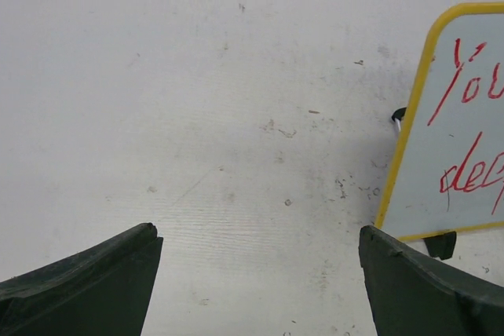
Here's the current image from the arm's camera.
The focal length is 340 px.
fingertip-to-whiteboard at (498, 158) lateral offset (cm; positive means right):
+20.4
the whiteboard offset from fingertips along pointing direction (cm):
12.9
